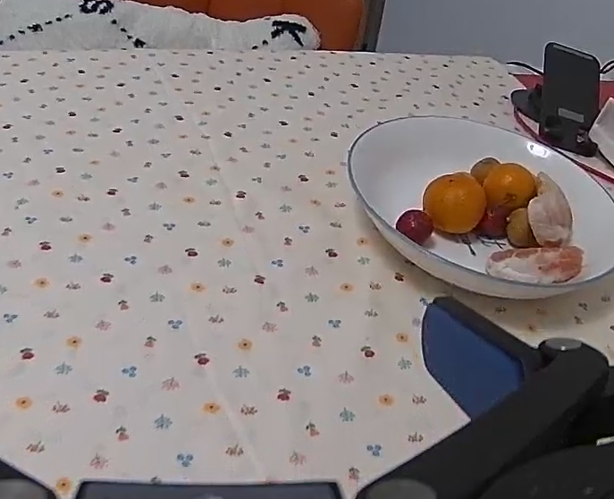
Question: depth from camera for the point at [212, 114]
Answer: 54.5 centimeters.

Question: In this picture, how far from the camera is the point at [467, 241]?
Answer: 45.2 centimeters.

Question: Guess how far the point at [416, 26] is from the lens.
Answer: 183.4 centimeters.

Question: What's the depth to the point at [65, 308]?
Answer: 34.3 centimeters.

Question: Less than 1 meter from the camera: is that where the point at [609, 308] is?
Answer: Yes.

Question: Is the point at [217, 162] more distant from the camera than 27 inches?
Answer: No.

